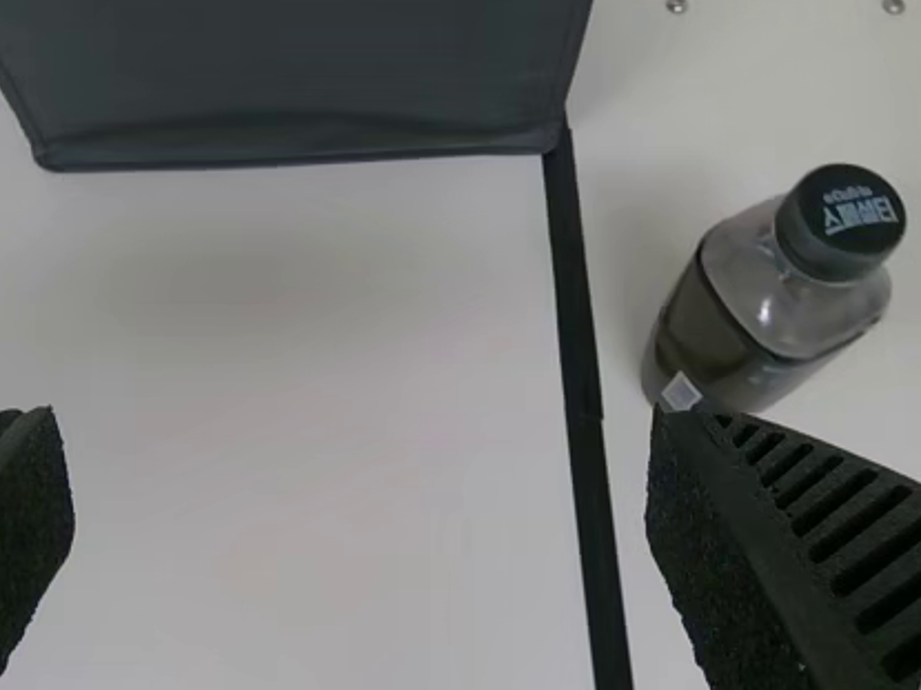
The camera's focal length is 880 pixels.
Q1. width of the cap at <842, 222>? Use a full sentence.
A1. A gripper closing on the cap at <842, 222> needs an opening of about 1.5 inches.

